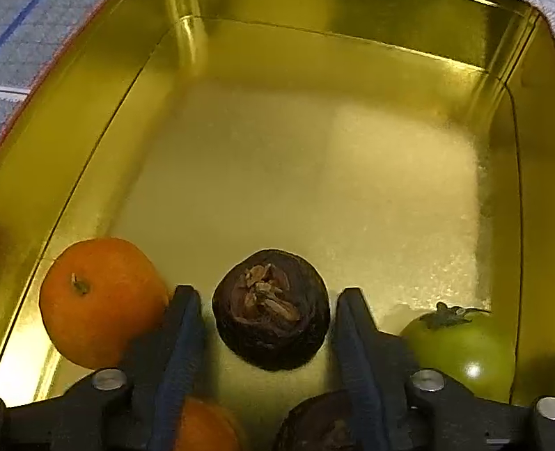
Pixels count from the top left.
Which is farther away in this picture, the surface at (225, 41) or the surface at (282, 362)?
(A) the surface at (282, 362)
(B) the surface at (225, 41)

B

The surface at (104, 204) is less than 0.06 meters from camera, true?
(A) Yes
(B) No

B

Is the surface at (44, 376) nearer to the camera than the surface at (203, 21), or the other way round?
(A) the surface at (203, 21)
(B) the surface at (44, 376)

B

depth from camera for the surface at (465, 113)
(A) 0.17 meters
(B) 0.11 meters

A

camera to the surface at (221, 176) distance pls
(A) 0.16 meters
(B) 0.35 meters

A

